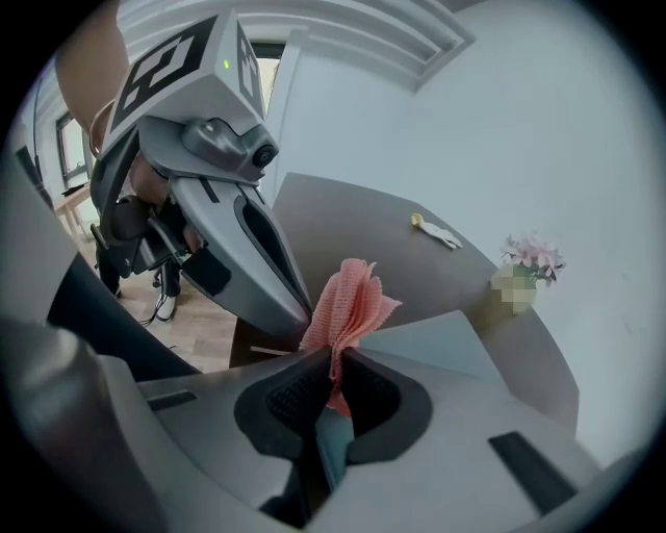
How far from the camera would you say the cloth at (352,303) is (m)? roughly 0.113 m
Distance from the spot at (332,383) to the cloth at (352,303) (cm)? roughly 6.0 cm
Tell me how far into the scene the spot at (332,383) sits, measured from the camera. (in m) roughly 0.097 m
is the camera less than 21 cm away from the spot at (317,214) no
